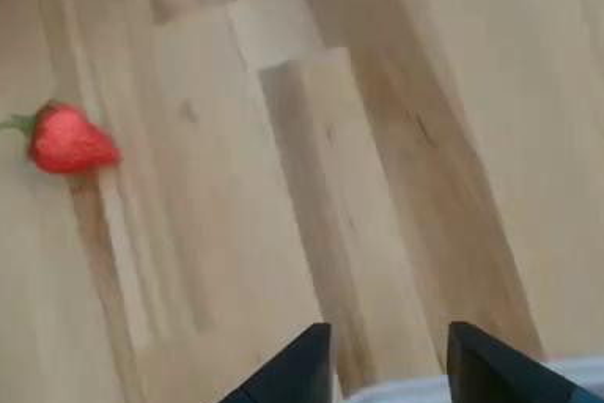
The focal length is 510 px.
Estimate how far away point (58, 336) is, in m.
0.232
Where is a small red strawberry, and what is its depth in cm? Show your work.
Location: (71, 147)
Endpoints: (39, 165), (69, 106)
Span in pixels = √((69 − 39)² + (165 − 106)²) = 66 px
Real span ≈ 2.9 cm
Depth = focal length × real span / span in pixels = 510 × 2.9 / 66 = 22.4 cm
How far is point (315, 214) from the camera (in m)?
0.229
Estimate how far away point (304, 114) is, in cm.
23.6
